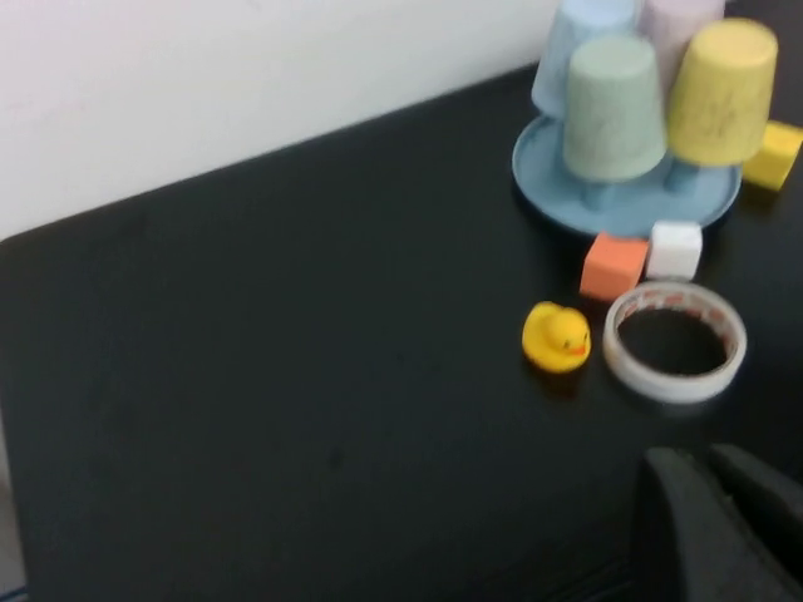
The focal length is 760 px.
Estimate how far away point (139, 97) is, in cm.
60.6
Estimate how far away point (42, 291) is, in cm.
58.7
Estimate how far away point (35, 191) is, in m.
0.614
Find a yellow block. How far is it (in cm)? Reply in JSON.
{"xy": [768, 169], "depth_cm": 62.2}
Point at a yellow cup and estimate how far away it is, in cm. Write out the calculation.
Location: (720, 99)
Edges: (676, 85), (770, 99)
Size in pixels = sqrt((770 - 676)^2 + (99 - 85)^2) = 95 px
Actual size ≈ 6.4 cm
Depth = focal length * actual size / size in pixels = 760 * 6.4 / 95 = 51.2 cm
